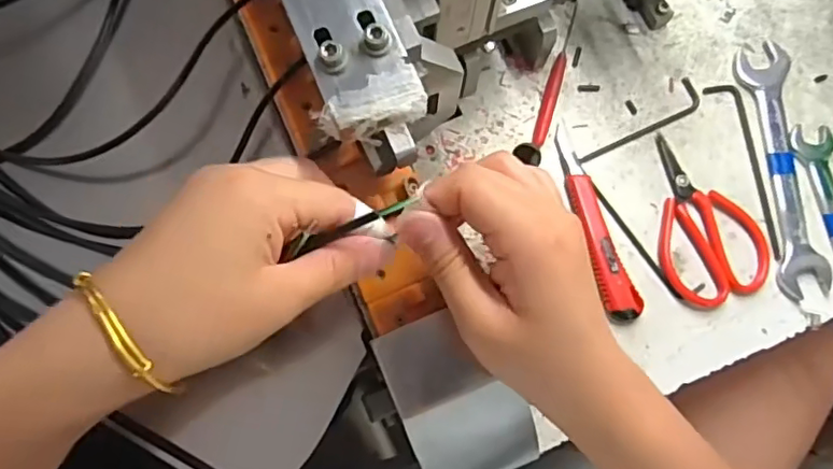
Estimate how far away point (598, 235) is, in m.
0.446
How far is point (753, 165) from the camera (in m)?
0.469
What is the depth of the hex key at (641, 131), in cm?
47.5
